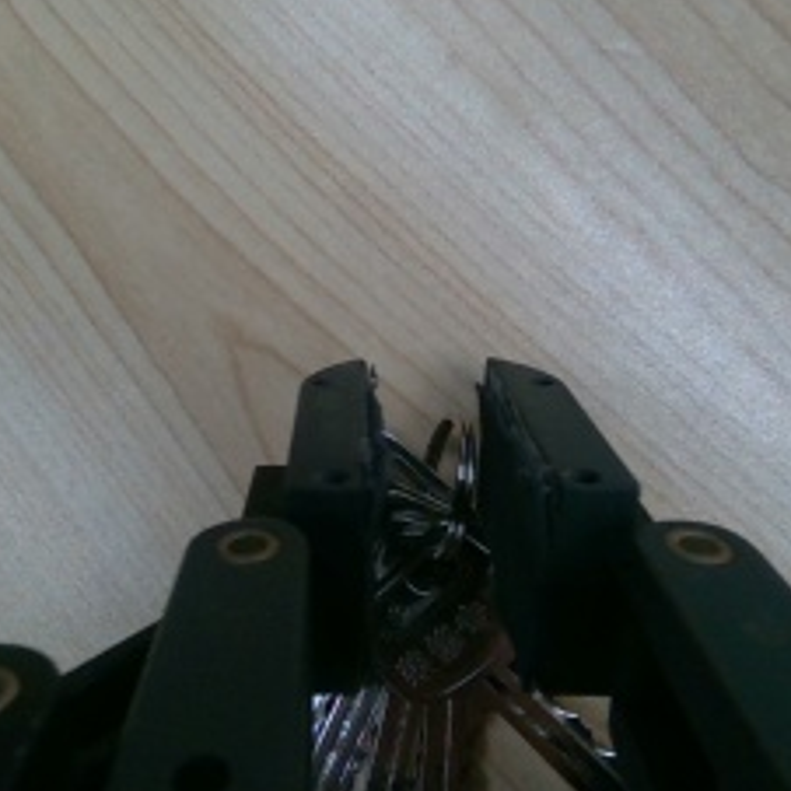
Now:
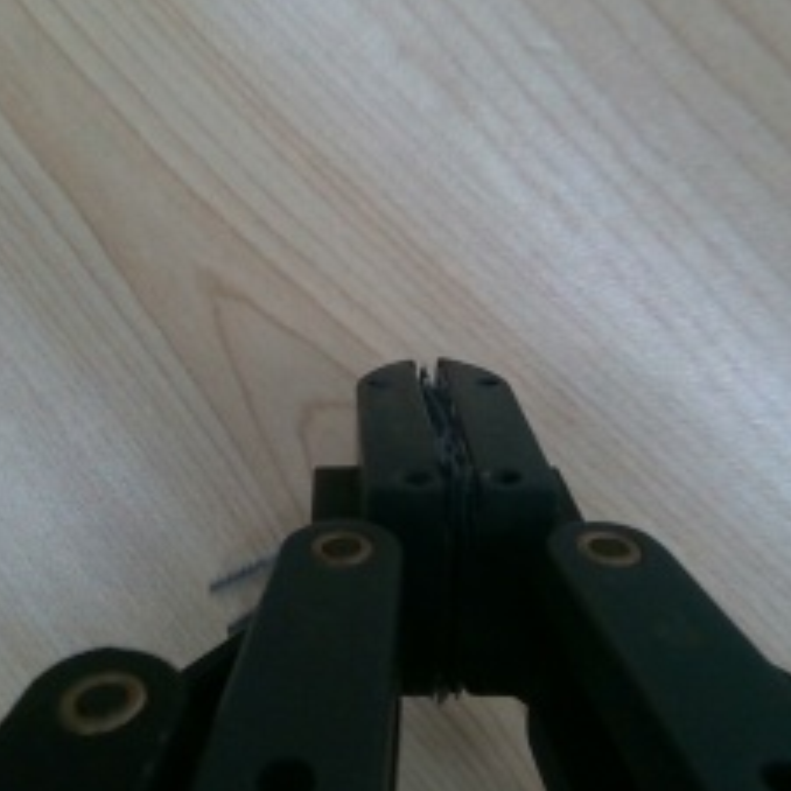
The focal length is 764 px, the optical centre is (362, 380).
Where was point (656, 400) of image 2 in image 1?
[768, 472]
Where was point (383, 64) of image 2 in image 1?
[429, 74]
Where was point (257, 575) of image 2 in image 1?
hidden
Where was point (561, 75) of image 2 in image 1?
[643, 82]
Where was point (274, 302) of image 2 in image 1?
[303, 353]
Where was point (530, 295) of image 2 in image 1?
[609, 344]
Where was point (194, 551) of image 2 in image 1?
hidden
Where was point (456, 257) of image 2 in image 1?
[519, 299]
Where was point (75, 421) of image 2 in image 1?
[73, 492]
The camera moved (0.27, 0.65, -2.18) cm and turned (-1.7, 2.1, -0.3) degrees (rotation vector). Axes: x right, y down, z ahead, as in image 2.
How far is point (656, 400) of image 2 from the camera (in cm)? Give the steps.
Same point in image 1: (768, 472)
Lens distortion: small
Without the rotation = (768, 472) rotated by (1.7, -2.1, 0.3) degrees = (731, 450)
Disparity in x = 731 - 656 = 75 px
Pixels from centre = 731 - 362 = 369 px
Depth = (focal length * move right - pixels from centre * move ahead) / disparity = (764 * 0.27 - 369 * (-2.18)) / 75 = (206.28 - (-804.42)) / 75 = 1010.7 / 75 = 13.5 cm
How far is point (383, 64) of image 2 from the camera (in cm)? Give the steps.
Same point in image 1: (429, 74)
Lens distortion: small
Without the rotation = (429, 74) rotated by (1.7, -2.1, 0.3) degrees = (403, 48)
Disparity in x = 403 - 383 = 20 px
Pixels from centre = 403 - 362 = 41 px
Depth = (focal length * move right - pixels from centre * move ahead) / disparity = (764 * 0.27 - 41 * (-2.18)) / 20 = (206.28 - (-89.38)) / 20 = 295.66 / 20 = 14.8 cm
